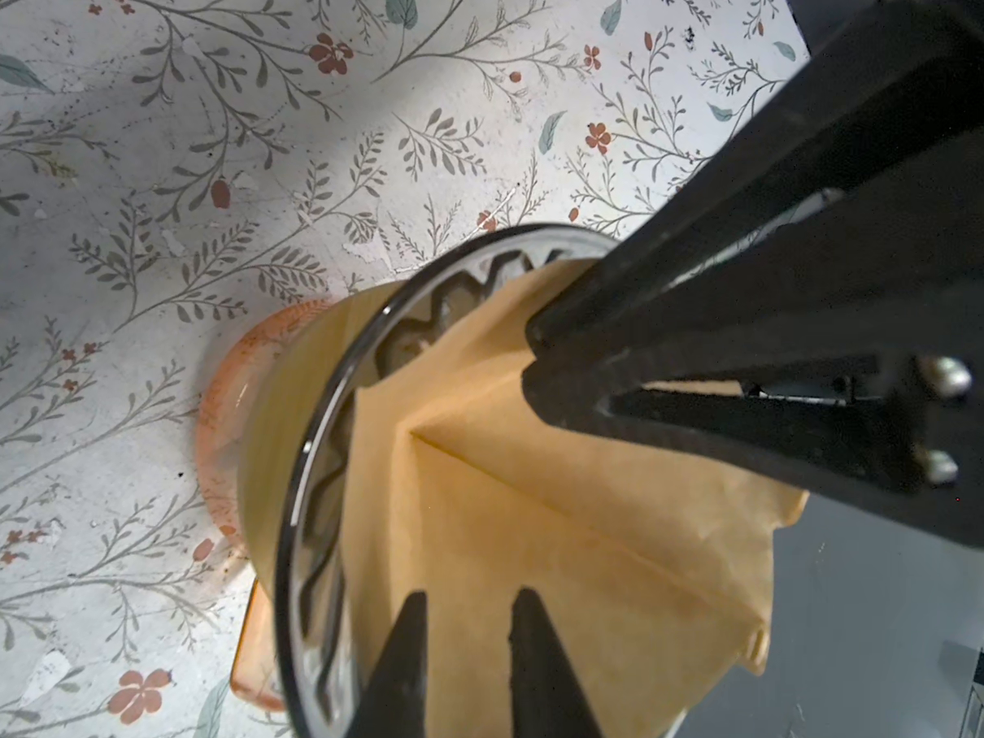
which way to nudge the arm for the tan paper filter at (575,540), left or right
right

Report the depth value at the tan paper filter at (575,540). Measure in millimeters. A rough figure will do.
137 millimetres

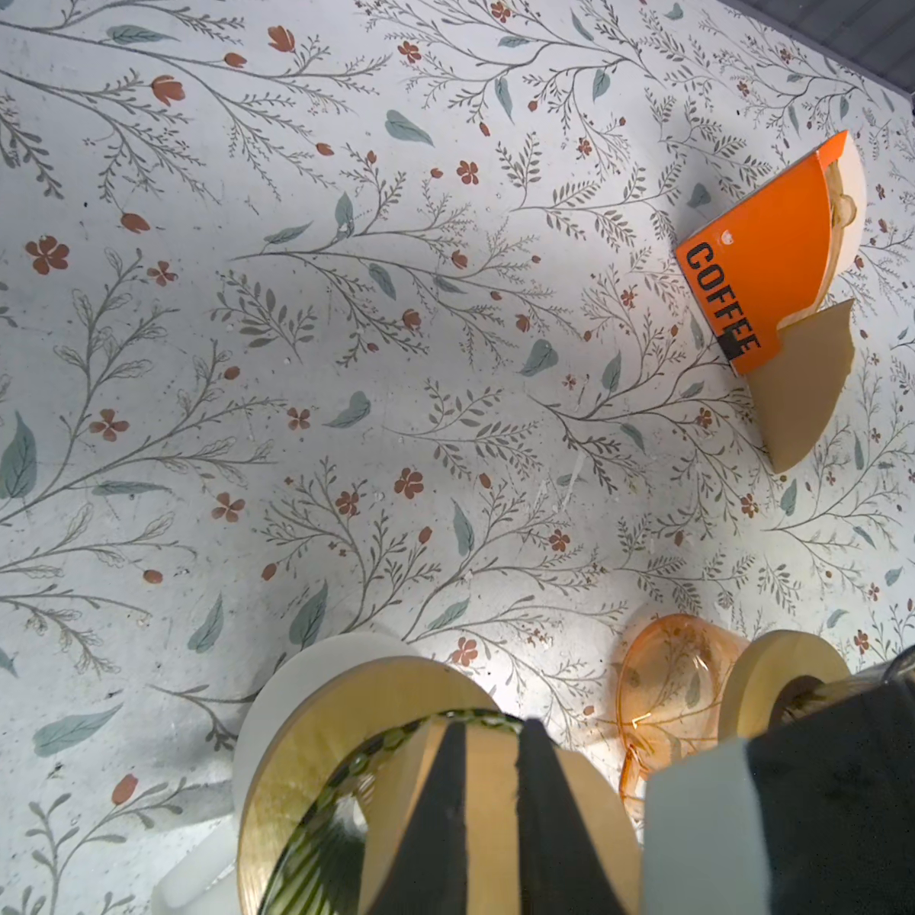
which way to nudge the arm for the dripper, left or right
left

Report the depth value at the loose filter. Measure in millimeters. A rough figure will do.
377 millimetres

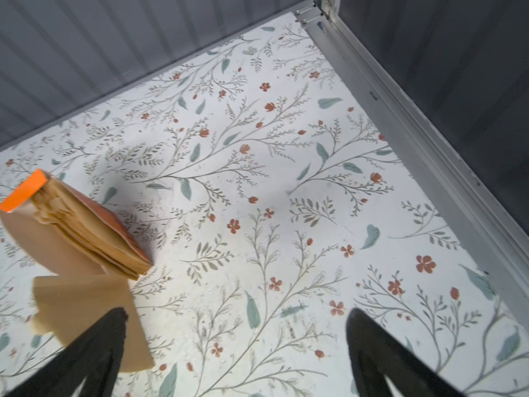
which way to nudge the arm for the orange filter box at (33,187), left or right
left

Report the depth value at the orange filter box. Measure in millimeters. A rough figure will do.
229 millimetres

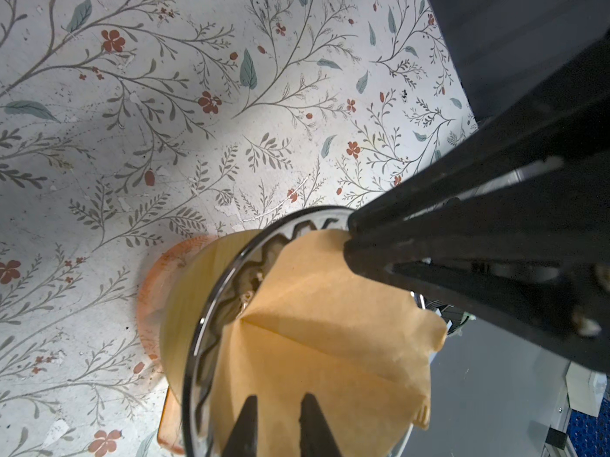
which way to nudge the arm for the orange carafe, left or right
left

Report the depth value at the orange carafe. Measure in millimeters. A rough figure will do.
215 millimetres

